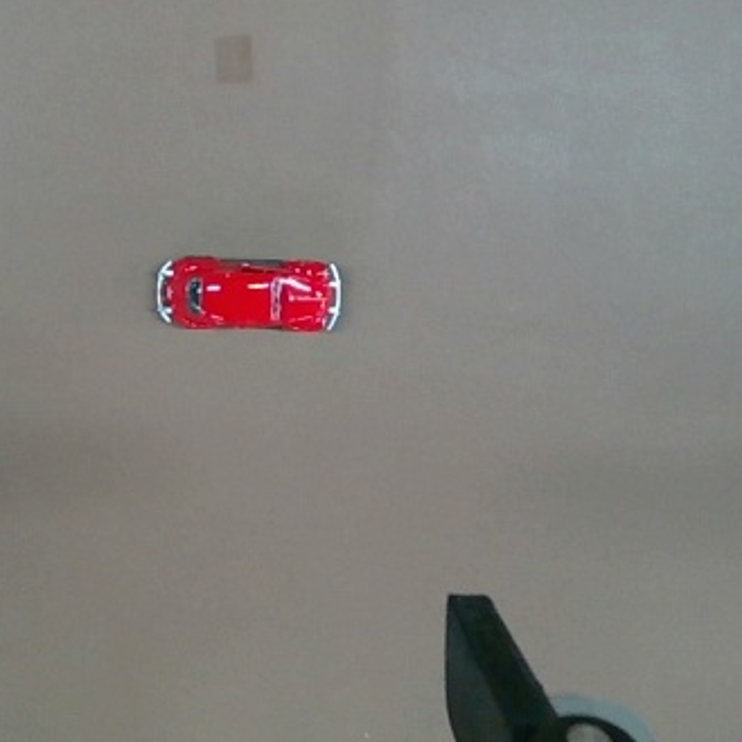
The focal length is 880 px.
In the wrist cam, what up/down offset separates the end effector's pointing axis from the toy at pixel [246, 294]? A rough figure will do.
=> Around 2 cm up, I think.
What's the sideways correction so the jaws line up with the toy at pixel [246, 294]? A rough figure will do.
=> Just about 1 cm right.
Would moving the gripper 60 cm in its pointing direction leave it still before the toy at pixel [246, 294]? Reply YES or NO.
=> NO.
